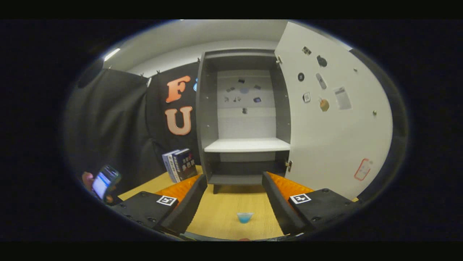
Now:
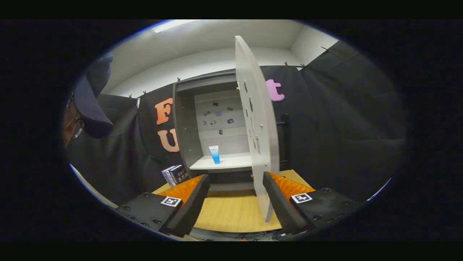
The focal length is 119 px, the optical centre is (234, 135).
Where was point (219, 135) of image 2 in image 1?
[242, 114]
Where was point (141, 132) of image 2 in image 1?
[148, 110]
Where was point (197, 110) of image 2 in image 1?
[219, 85]
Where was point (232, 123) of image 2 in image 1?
[259, 102]
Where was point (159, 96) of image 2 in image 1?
[173, 75]
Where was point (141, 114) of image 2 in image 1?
[150, 92]
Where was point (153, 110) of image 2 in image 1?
[165, 88]
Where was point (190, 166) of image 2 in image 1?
[205, 148]
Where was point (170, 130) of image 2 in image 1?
[180, 109]
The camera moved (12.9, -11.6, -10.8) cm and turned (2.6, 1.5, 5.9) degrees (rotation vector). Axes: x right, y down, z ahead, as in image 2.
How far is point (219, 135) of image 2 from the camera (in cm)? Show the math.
Match in image 1: (242, 114)
Lens distortion: small
With the camera's turn undone = (242, 114) rotated by (-2.6, -1.5, -5.9) degrees = (237, 119)
Parallax in x = 237 − 219 = 18 px
Pixels from centre = 237 − 234 = 3 px
Depth = (focal length × move right − pixels from centre × move ahead) ÷ parallax = (119 × 12.9 − 3 × (-10.8)) ÷ 18 = (1535.1 − (-32.4)) ÷ 18 = 1567.5 ÷ 18 = 87.1 cm
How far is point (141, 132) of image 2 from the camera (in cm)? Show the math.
Match in image 1: (148, 110)
Lens distortion: too large to triangulate
Depth by eye ≈ 109.2 cm
